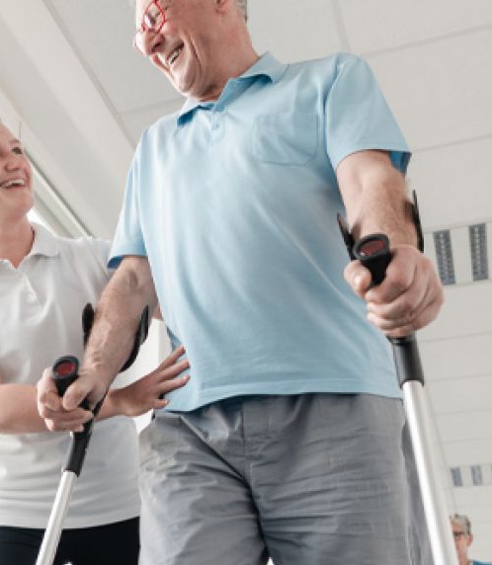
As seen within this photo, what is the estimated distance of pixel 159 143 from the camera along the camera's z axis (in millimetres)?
1585

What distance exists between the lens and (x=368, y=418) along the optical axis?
1.20 metres

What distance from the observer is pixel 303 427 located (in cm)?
120

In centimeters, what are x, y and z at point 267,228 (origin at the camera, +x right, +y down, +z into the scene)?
(3, -8, 133)

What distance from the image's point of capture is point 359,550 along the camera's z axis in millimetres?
1119

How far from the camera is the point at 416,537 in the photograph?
1219 mm

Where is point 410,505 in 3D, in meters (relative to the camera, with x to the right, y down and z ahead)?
(0.24, 0.33, 1.23)

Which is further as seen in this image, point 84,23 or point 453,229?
point 453,229

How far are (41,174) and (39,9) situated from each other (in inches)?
30.9

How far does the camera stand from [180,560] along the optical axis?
1138 mm

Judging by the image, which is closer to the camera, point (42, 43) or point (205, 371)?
point (205, 371)

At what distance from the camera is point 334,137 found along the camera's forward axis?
1335 mm

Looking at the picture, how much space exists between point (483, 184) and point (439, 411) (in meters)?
2.80

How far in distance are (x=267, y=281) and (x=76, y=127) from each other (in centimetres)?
275

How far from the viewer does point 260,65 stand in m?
1.57

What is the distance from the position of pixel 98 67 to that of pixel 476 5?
1.56m

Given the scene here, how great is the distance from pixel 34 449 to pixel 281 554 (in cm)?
59

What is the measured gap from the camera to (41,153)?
3.91 meters

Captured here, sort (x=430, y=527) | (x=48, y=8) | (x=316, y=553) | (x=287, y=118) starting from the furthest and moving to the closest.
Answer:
(x=48, y=8), (x=287, y=118), (x=316, y=553), (x=430, y=527)

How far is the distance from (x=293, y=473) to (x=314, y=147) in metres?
0.53

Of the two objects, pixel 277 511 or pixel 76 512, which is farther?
pixel 76 512

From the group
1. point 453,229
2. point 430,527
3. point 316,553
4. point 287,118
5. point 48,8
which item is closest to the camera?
point 430,527

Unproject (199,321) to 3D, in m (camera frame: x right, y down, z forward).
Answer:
(-0.07, 0.06, 1.34)
